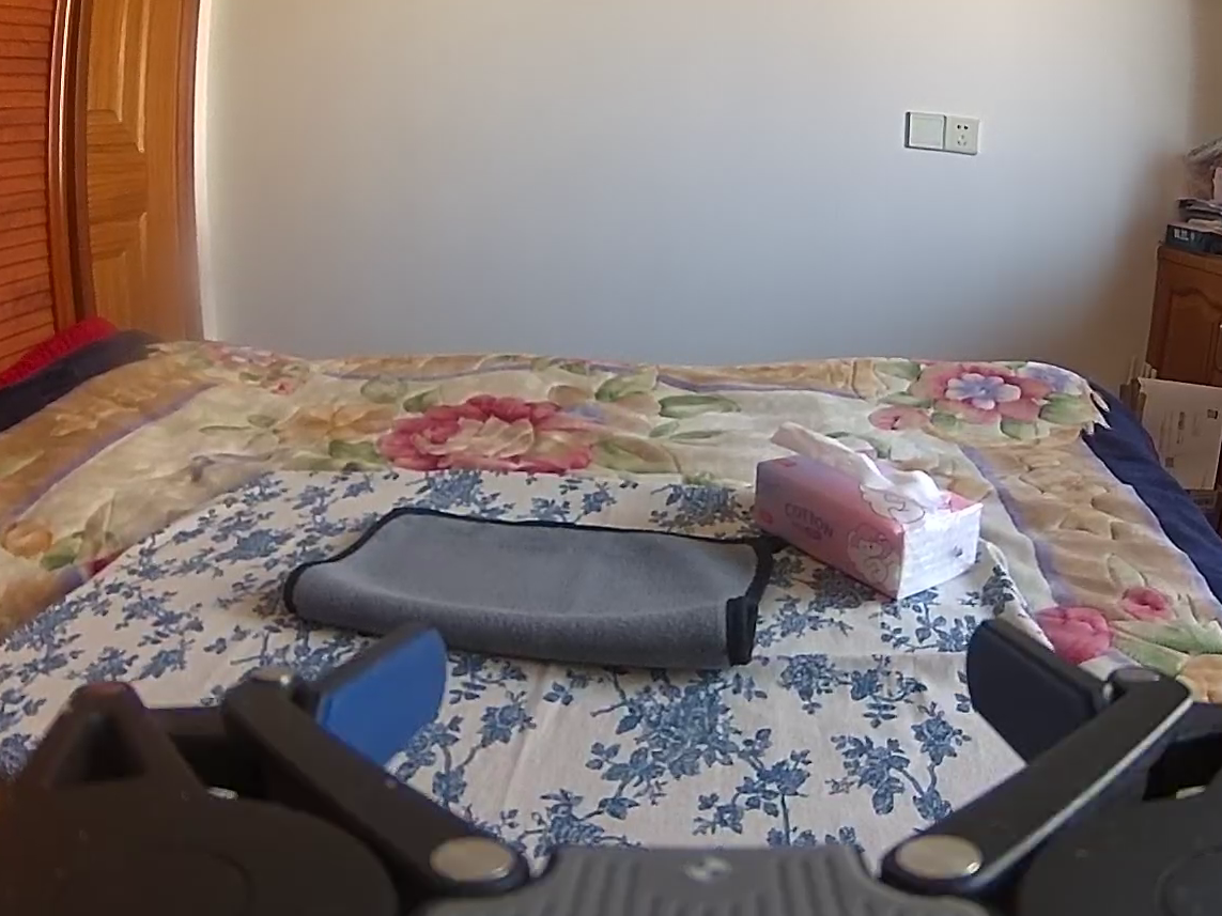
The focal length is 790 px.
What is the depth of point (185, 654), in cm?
40.8
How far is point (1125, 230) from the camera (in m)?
1.738
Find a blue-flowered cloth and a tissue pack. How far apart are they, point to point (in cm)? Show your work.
Blue-flowered cloth: at (851, 736), depth ≈ 39.5 cm
Tissue pack: at (898, 543), depth ≈ 52.4 cm
Offset in the image plane ≈ 10.2 cm
Depth offset = 52.4 − 39.5 = 12.9 cm
Distance = √(offset in the image plane² + depth offset²) = √(10.2² + 12.9²) = 16.4 cm
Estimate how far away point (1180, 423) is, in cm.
152.4
